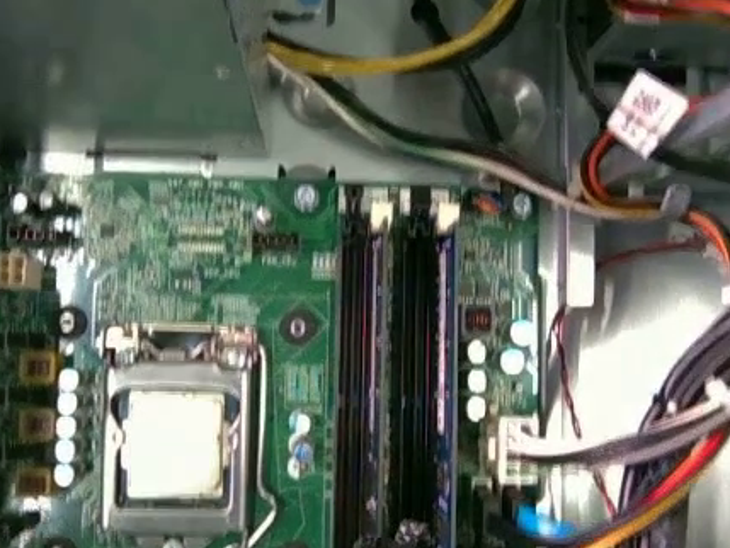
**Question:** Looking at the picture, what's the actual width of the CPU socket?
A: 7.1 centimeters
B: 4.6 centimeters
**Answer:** B

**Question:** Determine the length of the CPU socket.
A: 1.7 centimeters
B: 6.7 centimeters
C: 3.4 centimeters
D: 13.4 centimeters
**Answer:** B

